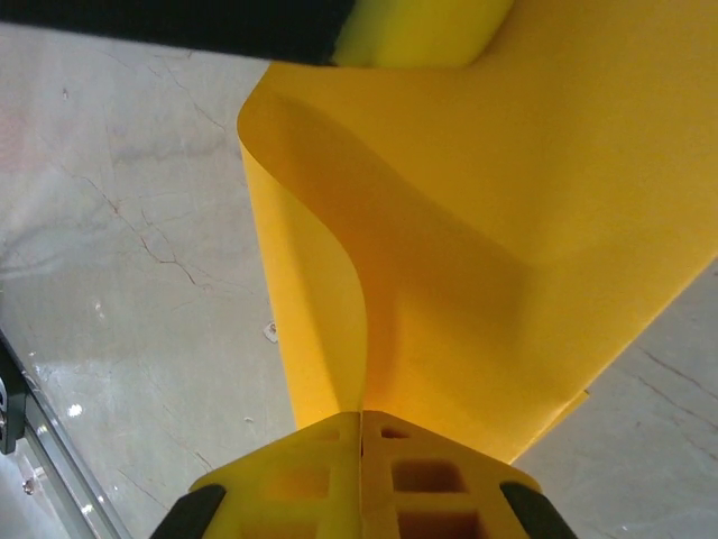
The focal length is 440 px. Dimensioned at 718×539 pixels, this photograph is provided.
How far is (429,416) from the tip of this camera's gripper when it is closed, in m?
0.016

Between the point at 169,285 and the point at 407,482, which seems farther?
the point at 169,285

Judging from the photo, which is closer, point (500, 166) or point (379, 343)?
point (500, 166)

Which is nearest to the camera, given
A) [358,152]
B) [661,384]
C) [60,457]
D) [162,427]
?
[661,384]

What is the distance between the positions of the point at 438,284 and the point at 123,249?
0.428 feet

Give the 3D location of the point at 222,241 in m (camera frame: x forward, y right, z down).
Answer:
(0.130, -0.039, -0.009)

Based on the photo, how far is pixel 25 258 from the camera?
0.234 meters

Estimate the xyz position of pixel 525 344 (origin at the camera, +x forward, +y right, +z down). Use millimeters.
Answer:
(80, 31, 13)

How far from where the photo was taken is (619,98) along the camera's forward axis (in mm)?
66

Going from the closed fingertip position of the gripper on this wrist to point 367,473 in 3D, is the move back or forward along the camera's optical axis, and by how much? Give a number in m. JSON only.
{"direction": "back", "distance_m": 0.027}

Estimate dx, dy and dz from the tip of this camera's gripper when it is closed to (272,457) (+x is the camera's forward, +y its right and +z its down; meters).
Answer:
(-0.021, -0.015, -0.005)

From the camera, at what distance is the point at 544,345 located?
7.8 cm

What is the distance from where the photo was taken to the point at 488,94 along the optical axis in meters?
0.076

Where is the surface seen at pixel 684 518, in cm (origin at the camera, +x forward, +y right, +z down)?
(7.1, 5.4, 4.0)

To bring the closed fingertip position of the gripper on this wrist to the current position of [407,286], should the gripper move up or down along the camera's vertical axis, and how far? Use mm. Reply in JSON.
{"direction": "up", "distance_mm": 32}

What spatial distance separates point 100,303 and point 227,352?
0.085 meters

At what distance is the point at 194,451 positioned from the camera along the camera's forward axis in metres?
0.161

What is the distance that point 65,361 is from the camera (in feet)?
0.734

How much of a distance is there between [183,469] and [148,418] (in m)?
0.026

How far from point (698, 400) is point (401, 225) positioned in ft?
0.188

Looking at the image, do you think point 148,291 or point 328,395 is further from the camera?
point 148,291

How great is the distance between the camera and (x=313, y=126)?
0.099 meters

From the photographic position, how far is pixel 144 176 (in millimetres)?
149

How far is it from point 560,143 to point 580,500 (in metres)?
0.064

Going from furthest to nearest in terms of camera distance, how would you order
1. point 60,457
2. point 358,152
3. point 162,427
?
point 60,457
point 162,427
point 358,152

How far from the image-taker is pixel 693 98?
0.061m

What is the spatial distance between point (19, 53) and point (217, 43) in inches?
8.36
